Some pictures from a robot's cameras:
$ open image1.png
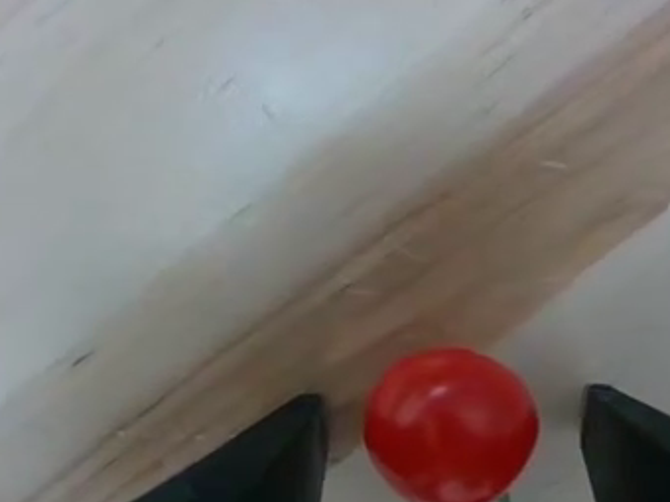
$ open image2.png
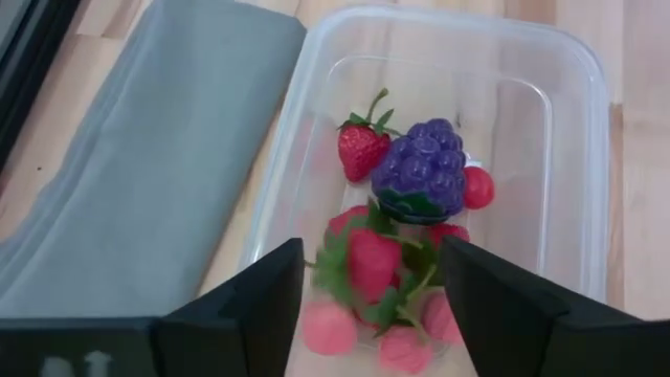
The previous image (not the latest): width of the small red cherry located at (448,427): 2.6 centimeters.
